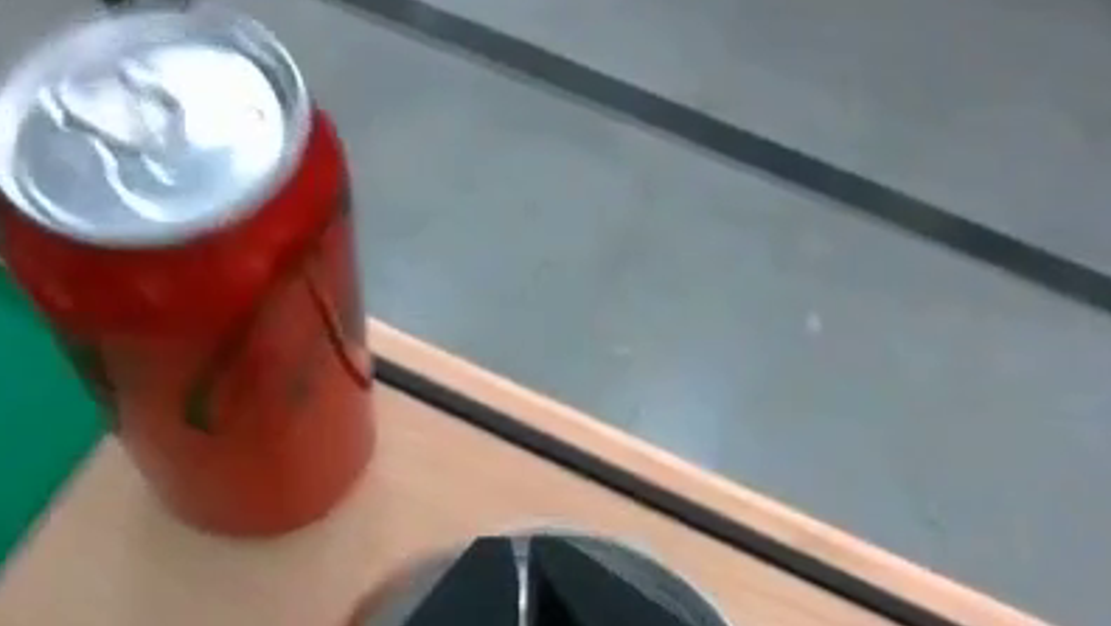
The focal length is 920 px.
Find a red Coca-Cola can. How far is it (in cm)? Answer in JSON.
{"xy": [164, 150], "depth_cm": 15.1}
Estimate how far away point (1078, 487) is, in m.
1.213
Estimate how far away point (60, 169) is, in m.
0.149
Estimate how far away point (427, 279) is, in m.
1.343
